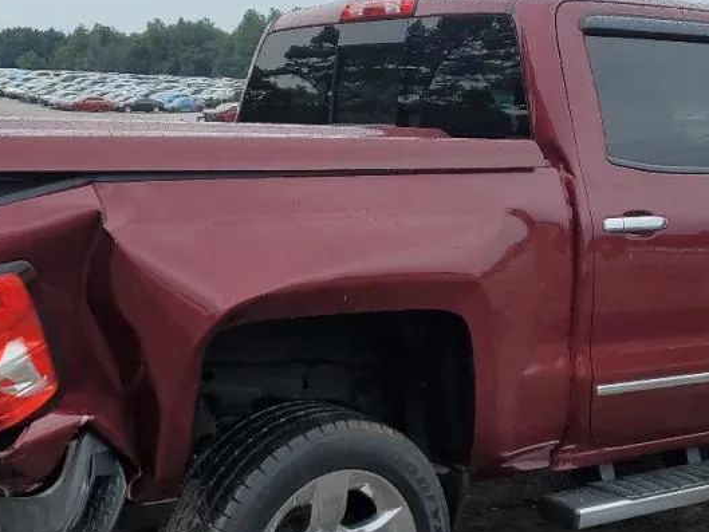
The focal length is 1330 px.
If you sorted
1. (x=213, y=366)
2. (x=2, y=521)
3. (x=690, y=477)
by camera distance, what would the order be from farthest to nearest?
(x=690, y=477) > (x=213, y=366) > (x=2, y=521)

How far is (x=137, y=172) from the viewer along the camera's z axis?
315 centimetres

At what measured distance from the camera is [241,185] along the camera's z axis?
332 centimetres

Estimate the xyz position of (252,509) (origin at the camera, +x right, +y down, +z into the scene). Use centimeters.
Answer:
(-25, 60, 325)

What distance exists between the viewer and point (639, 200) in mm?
4130

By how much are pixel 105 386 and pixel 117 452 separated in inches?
6.9

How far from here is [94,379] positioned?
3129 mm

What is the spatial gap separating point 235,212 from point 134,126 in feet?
2.01

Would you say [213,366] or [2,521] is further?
[213,366]

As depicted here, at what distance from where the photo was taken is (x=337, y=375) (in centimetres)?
399

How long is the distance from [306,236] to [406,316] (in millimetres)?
568

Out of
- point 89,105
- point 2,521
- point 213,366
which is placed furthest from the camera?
point 89,105

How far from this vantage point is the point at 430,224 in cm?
364

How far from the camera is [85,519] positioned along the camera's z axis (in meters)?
3.20

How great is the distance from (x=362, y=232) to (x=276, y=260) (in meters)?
0.29

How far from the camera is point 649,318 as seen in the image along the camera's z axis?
13.7ft

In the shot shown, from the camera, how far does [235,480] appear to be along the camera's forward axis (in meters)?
3.28

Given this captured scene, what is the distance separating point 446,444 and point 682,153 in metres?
1.27

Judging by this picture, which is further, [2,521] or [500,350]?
[500,350]

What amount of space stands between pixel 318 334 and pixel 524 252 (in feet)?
2.09

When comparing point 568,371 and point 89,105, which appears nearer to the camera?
point 568,371

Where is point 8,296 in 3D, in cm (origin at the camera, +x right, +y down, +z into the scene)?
(-76, 7, 291)

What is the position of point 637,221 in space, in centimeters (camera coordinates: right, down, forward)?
(86, -13, 410)
